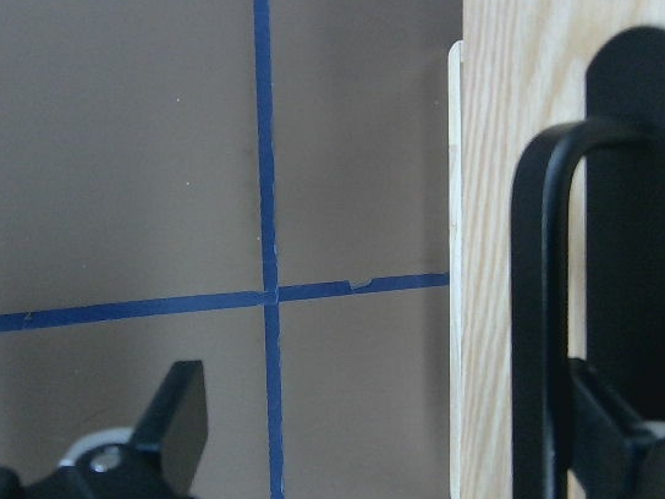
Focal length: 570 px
Give me the depth of the point at (224, 426). In centimeters, please. No need to be exact.

36 cm

How far apart are the point at (183, 201) and the point at (224, 426) in real space, point to point, in centimeters? No need to be exact.

14 cm

Report the depth value at the point at (314, 129). In centimeters, please. No need to be exact.

35 cm

What depth does the camera see the point at (313, 427) at, in centimeters? No need to be exact.

38 cm

The point at (351, 277) and the point at (139, 109): distance, in centimeters? No need to be exact.

16 cm

Along the viewing direction, how far away is the point at (139, 109), in centimeters? No need to be exact.

32 cm

From the camera, how far is the point at (351, 277), in centimeters? No need to be exact.

37 cm

